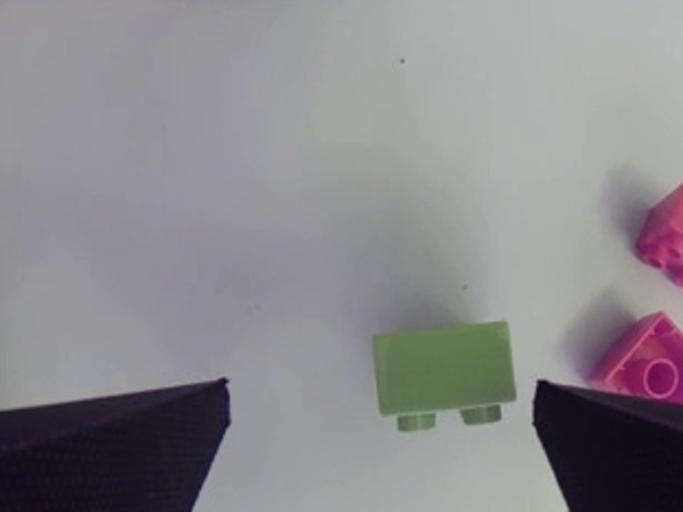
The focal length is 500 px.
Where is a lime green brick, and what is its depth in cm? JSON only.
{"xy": [443, 368], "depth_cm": 11.0}
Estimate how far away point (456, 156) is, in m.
0.187
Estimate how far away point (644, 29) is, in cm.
19.2
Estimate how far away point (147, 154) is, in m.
0.203
